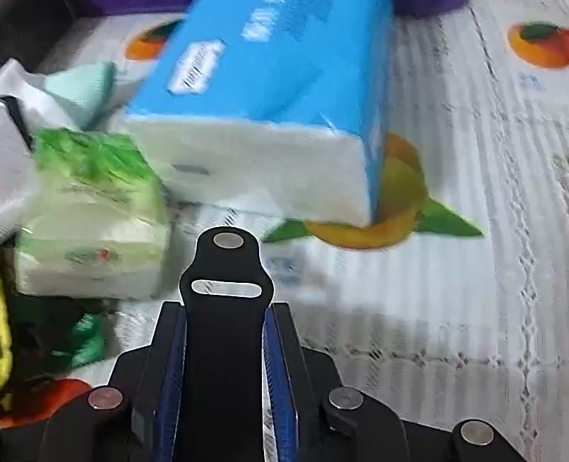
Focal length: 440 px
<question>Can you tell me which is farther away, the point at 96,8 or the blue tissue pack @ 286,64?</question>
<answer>The point at 96,8 is deeper.</answer>
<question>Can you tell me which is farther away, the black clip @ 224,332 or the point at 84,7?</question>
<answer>The point at 84,7 is deeper.</answer>
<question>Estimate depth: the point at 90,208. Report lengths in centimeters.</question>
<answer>Close to 14.5 cm.</answer>
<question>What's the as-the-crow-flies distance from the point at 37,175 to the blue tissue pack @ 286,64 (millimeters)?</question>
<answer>My estimate is 101 mm.</answer>
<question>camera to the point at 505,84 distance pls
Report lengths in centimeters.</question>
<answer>Depth: 20.2 cm.</answer>
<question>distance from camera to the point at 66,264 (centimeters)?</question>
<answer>It's 13.8 cm away.</answer>
